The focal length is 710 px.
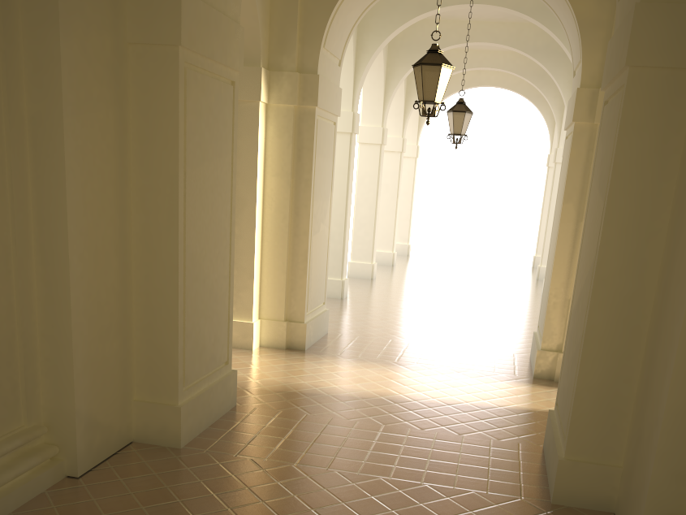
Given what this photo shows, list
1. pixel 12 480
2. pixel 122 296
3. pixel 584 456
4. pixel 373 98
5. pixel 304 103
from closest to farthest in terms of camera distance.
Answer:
1. pixel 12 480
2. pixel 584 456
3. pixel 122 296
4. pixel 304 103
5. pixel 373 98

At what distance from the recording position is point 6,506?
5.14m

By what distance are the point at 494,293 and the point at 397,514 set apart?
1387cm

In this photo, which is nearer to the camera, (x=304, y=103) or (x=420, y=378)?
(x=420, y=378)

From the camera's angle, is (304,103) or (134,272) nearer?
(134,272)

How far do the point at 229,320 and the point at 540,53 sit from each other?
1360 cm

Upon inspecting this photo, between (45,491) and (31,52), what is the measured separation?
3340 mm

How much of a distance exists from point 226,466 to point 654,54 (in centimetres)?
483

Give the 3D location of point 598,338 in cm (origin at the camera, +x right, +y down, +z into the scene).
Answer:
(211, 66, 581)

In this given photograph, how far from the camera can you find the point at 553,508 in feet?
19.2

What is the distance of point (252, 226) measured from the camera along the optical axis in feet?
35.1

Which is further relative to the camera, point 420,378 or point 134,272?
point 420,378

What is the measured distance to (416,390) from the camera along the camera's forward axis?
30.3 feet

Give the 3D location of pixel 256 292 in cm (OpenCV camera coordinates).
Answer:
(-131, 53, 1094)

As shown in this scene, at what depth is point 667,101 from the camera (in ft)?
18.3

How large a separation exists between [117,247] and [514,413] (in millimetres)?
4999

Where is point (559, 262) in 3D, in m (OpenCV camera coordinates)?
(3.07, 0.08, 10.18)

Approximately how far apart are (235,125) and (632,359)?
14.9 ft

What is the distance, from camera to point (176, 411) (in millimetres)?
6657

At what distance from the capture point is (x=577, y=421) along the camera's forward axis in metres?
5.90

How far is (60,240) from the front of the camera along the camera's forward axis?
568 cm

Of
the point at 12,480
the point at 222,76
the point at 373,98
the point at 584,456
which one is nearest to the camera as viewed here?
the point at 12,480

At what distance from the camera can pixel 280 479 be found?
611 centimetres
